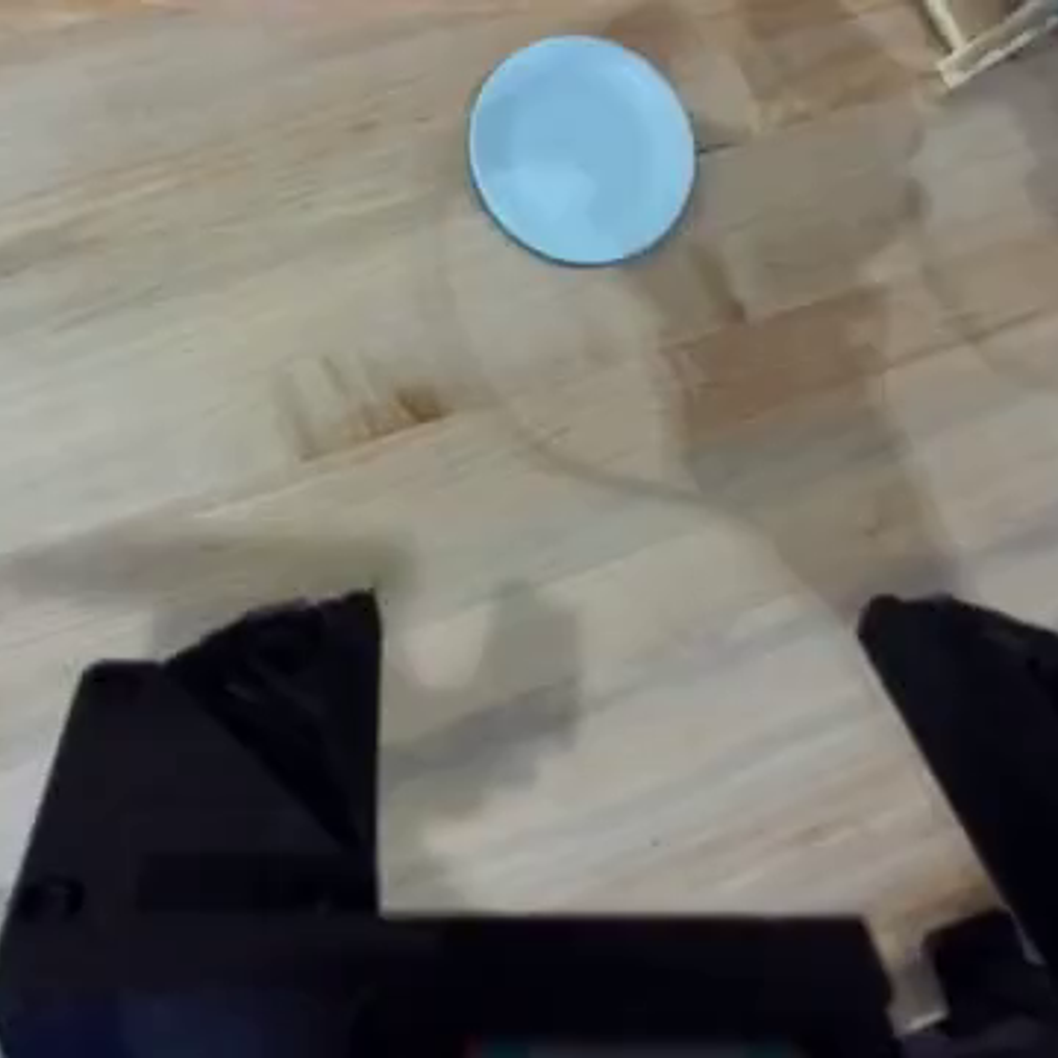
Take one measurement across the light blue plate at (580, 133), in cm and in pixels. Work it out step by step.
Physical size ≈ 11.5 cm
Edge pixels: (468, 149), (695, 149)
Size in pixels = 695 − 468 = 227 px
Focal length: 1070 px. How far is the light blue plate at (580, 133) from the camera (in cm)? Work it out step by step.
Distance = focal length × physical size / size in pixels = 1070 × 11.5 / 227 = 54.2 cm
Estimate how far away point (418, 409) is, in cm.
51.3
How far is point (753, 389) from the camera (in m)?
0.54
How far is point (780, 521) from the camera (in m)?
0.54
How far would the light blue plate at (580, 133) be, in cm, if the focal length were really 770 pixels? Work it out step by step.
Distance = focal length × physical size / size in pixels = 770 × 11.5 / 227 = 39.0 cm
